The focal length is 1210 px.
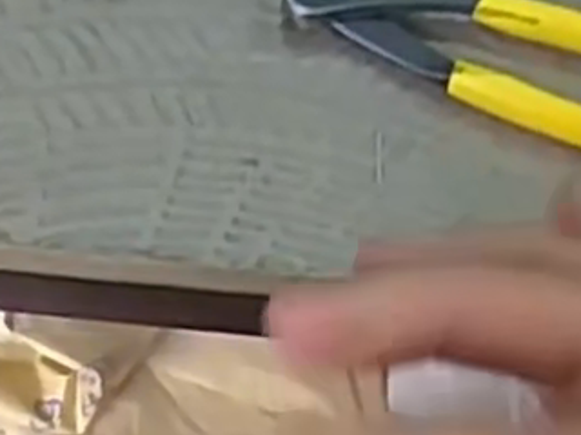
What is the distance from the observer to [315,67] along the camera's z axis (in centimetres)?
39.3

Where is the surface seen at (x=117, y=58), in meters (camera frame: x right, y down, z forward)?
(-0.056, -0.052, 0.387)

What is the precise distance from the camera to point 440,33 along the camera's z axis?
0.407 metres

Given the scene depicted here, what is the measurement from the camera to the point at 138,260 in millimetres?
349

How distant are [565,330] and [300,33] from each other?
0.796 feet

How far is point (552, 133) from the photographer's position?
0.382 meters

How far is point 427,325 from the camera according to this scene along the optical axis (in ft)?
0.560

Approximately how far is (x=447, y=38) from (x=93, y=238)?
0.140m

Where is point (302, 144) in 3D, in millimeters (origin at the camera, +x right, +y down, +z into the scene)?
(4, -23, 376)

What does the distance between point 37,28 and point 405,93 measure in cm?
12.3

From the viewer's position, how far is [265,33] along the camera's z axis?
1.308 ft

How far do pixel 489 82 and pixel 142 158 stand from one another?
0.112 metres

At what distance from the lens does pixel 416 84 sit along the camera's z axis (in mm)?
394

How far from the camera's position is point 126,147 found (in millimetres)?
368

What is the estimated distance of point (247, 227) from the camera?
35.7 centimetres

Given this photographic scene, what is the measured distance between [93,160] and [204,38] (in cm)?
6.1

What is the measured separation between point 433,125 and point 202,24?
8.4 centimetres

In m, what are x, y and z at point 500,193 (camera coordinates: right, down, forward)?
(0.064, -0.008, 0.373)
